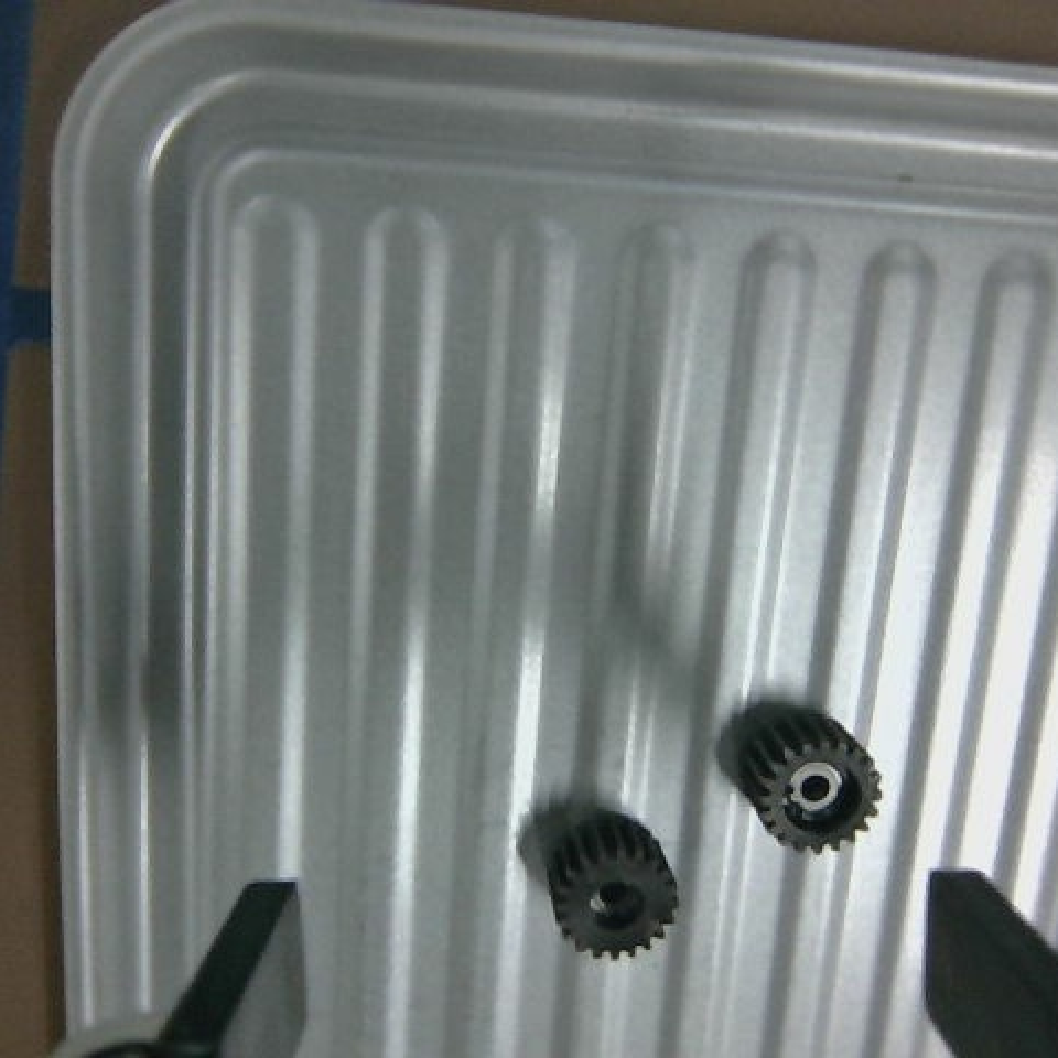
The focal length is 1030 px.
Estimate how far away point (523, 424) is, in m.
0.168
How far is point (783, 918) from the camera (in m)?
0.190
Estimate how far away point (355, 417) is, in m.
0.166
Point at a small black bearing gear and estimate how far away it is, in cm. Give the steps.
Location: (611, 882)
Opposite edges: (579, 825), (640, 947)
Size in pixels = √((640 - 579)² + (947 - 825)²) = 136 px
Real size ≈ 2.2 cm
Depth = focal length · real size / size in pixels = 1030 · 2.2 / 136 = 16.7 cm
